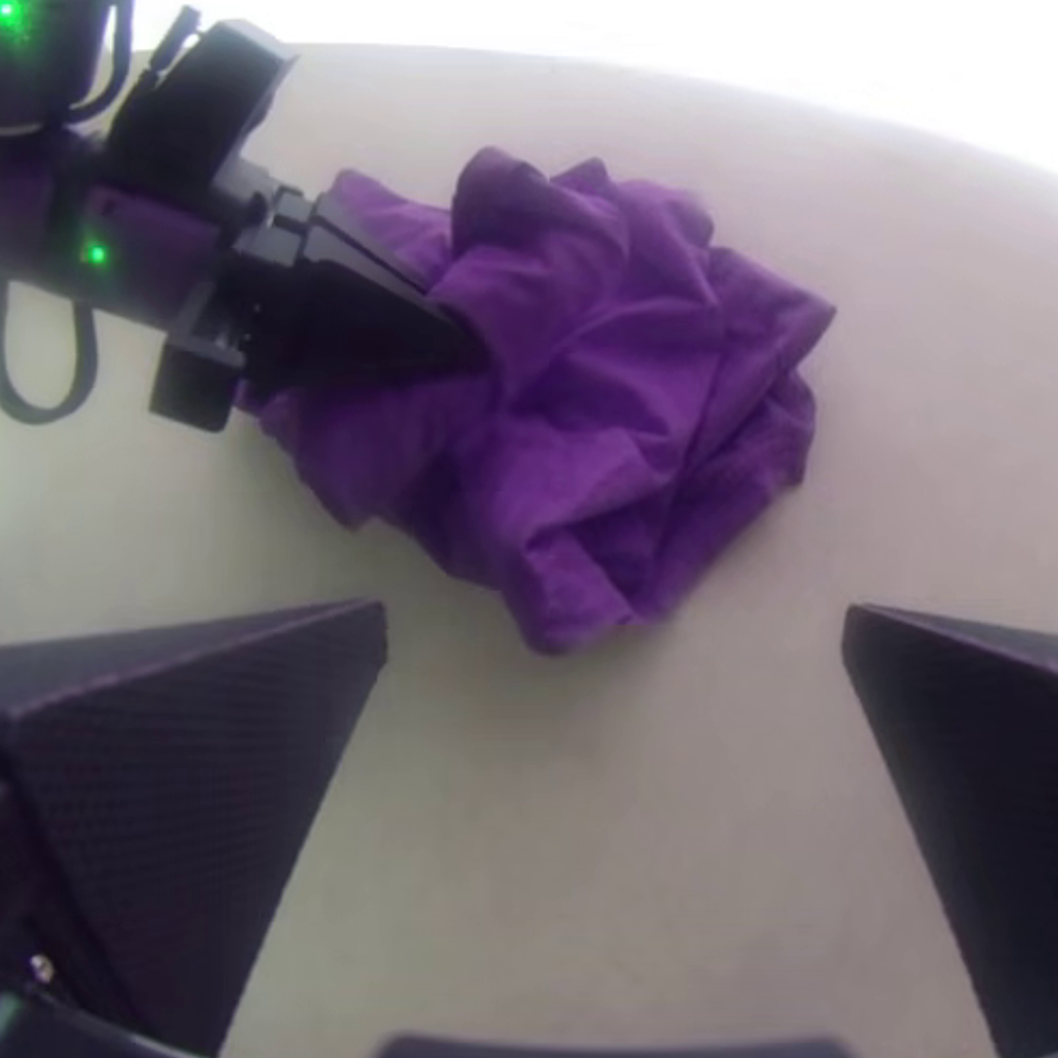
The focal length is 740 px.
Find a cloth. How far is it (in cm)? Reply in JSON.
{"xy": [578, 466], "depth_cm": 27.5}
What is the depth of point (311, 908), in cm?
27.9
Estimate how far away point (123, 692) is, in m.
0.050
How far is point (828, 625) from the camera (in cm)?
30.8
